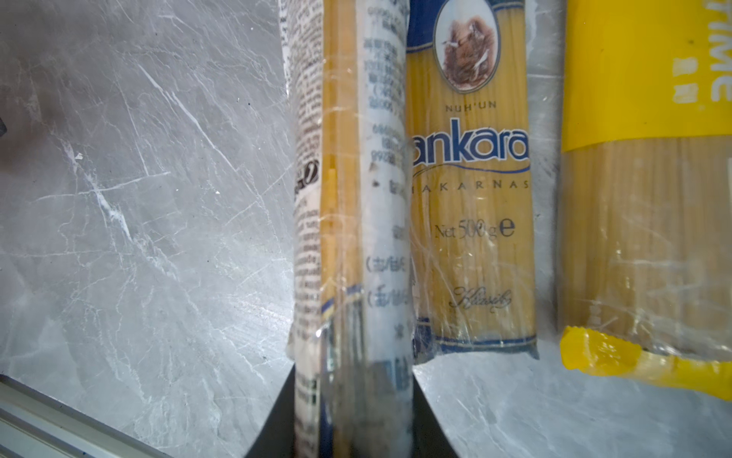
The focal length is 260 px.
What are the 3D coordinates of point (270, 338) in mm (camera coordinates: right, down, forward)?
(-66, 83, 195)

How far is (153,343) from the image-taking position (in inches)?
8.28

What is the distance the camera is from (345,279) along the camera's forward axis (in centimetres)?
6.2

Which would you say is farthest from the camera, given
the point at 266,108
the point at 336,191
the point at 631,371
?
the point at 266,108

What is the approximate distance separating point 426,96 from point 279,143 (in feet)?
0.36

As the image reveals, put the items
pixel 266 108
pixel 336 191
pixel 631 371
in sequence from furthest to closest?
pixel 266 108 > pixel 631 371 > pixel 336 191

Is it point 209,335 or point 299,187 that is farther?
point 209,335

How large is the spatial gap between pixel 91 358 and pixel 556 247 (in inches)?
14.61

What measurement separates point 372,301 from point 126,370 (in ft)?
0.88

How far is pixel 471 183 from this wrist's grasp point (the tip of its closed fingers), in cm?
10.8

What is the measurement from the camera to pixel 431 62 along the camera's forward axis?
151 millimetres

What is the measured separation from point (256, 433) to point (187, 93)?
256 millimetres

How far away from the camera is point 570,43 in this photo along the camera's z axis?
0.15 metres

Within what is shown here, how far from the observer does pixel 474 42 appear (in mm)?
148

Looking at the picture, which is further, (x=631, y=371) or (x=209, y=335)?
(x=209, y=335)

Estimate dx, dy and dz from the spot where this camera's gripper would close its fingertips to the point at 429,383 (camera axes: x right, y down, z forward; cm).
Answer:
(5.1, 5.4, 8.3)

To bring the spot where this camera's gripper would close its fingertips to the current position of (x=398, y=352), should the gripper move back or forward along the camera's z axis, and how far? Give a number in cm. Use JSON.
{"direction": "back", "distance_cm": 3.2}

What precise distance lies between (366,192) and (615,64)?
0.17 meters

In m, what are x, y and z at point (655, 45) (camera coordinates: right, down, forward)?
(0.154, -0.085, 0.133)

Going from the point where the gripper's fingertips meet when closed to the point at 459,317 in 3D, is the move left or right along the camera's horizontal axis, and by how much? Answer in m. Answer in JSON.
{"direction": "right", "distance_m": 0.058}

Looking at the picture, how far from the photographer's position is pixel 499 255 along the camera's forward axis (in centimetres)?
14.2

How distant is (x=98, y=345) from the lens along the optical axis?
21.8cm

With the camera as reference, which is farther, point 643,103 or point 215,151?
point 215,151

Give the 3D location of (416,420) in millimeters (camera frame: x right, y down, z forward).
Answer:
(15, 48, 66)

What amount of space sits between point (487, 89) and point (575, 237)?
0.10 meters

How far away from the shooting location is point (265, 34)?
198 mm

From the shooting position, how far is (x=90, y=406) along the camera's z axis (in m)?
0.22
